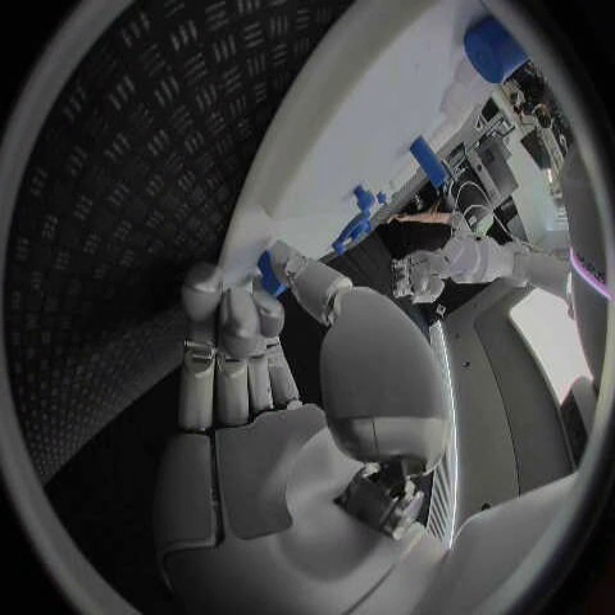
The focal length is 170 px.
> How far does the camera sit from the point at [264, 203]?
0.067 m.
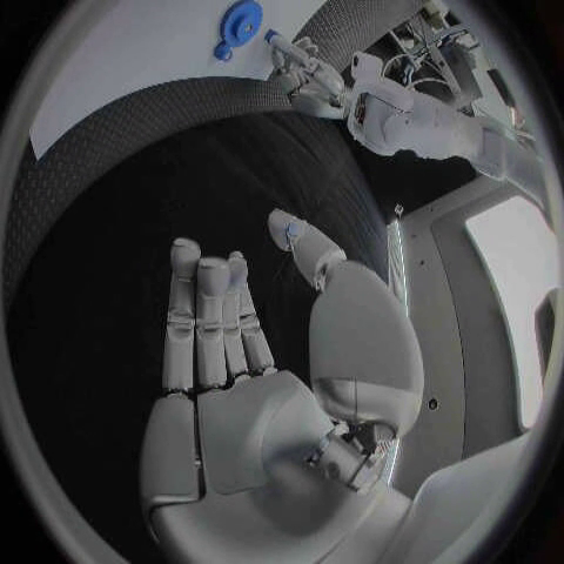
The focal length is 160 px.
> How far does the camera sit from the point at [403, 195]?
2.180 m.
